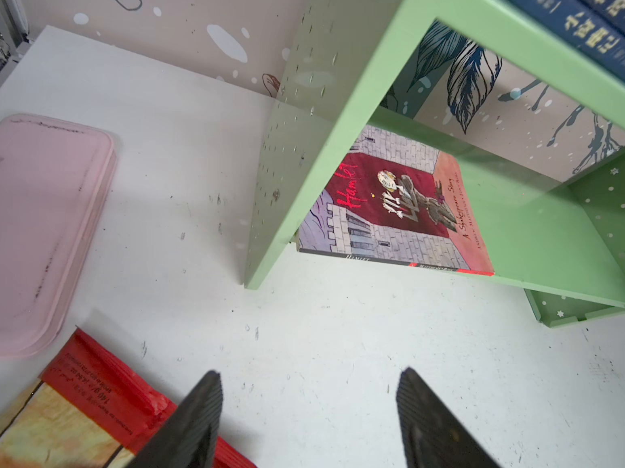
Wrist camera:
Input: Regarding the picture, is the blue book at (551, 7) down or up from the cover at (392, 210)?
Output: up
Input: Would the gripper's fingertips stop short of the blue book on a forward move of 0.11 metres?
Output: no
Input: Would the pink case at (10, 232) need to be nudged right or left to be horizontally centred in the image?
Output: right
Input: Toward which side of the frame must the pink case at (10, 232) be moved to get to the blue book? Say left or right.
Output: right
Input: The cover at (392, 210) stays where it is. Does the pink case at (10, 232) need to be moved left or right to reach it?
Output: right
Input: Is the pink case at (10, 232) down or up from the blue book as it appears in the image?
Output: down
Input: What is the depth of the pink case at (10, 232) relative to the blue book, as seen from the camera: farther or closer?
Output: farther
